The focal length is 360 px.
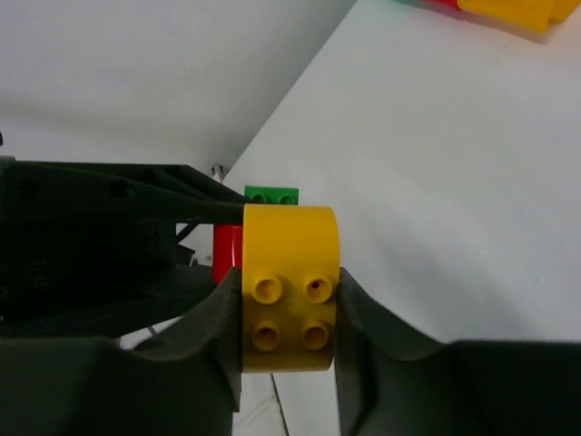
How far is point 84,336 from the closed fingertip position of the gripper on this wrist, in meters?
0.097

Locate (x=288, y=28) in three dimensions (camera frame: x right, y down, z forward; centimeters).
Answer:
(-1.3, -38.2, 70.8)

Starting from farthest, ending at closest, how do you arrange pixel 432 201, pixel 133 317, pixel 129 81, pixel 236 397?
pixel 129 81 → pixel 432 201 → pixel 133 317 → pixel 236 397

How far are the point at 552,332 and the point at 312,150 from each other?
414mm

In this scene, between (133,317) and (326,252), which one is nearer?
(326,252)

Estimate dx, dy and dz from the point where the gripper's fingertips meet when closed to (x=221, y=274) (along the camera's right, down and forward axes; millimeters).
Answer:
(-35, 5, 35)

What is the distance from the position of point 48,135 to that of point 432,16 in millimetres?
737

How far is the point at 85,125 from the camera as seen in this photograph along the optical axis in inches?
28.56

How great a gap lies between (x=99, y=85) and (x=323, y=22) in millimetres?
459

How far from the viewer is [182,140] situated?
808mm

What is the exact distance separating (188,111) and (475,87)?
574mm

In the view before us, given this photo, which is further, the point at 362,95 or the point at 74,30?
the point at 74,30

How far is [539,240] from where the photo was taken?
11.94 inches

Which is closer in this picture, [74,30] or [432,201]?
[432,201]

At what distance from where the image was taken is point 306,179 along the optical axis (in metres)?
0.580

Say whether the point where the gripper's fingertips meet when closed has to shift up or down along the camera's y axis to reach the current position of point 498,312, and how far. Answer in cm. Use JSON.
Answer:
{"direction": "down", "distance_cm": 5.7}

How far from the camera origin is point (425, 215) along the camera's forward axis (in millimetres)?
394

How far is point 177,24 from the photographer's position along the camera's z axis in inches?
25.58

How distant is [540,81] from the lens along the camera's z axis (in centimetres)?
34.8

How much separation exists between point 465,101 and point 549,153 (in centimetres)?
11.8

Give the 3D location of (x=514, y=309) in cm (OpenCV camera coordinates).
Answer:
(18.6, 7.5, 30.0)

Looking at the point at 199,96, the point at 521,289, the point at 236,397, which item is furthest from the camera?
the point at 199,96

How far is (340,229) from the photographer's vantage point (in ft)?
1.586

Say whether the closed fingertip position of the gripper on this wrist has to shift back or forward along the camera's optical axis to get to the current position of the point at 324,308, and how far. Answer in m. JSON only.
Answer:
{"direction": "back", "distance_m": 0.030}

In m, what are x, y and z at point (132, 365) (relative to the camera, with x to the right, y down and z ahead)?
(-0.019, 0.017, 0.042)

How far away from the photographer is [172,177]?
19.5 cm

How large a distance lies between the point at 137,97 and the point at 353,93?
0.441 metres
